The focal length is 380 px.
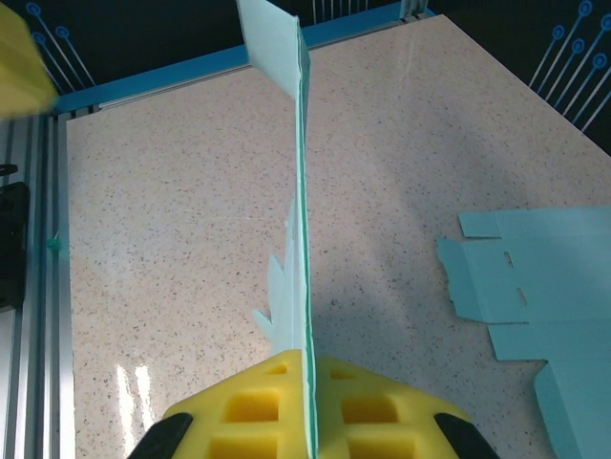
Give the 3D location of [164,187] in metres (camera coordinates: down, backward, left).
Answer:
(-0.062, -0.513, 0.196)

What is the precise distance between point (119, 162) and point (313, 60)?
36.3cm

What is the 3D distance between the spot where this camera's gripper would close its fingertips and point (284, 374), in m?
0.016

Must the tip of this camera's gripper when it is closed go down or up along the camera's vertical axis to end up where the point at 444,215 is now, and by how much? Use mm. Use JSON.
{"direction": "up", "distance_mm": 56}

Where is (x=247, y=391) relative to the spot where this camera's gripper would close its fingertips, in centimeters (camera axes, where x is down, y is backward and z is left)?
(-0.4, 2.2, 1.3)

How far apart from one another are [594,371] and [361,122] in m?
0.408

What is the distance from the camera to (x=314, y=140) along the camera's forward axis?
21.44 inches

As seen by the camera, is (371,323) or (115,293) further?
(115,293)

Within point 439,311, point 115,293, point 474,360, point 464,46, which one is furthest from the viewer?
point 464,46

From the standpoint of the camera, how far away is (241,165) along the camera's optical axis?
0.525 metres

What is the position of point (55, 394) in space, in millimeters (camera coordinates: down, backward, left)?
(162, -373, 254)

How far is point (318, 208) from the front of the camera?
476 mm

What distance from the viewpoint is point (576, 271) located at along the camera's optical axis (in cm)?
40.7

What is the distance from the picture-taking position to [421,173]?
49.8 cm

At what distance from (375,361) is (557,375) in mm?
171

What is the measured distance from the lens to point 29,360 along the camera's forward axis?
1.291 feet

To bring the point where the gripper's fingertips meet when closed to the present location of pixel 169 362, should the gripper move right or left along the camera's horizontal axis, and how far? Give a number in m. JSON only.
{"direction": "left", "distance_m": 0.143}

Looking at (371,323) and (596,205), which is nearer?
(371,323)

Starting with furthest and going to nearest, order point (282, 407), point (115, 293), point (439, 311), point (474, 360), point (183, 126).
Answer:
point (183, 126) > point (115, 293) > point (439, 311) > point (474, 360) > point (282, 407)

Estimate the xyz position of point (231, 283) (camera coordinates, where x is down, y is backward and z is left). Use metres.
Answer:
(0.057, -0.427, 0.086)

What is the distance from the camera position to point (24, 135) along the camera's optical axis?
594 millimetres

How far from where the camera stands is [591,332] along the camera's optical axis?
0.371 m

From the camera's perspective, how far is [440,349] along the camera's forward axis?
373mm

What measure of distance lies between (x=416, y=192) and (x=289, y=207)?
164 millimetres

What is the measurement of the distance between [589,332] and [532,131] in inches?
11.44

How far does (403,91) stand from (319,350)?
16.79 inches

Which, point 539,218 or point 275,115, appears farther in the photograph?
point 275,115
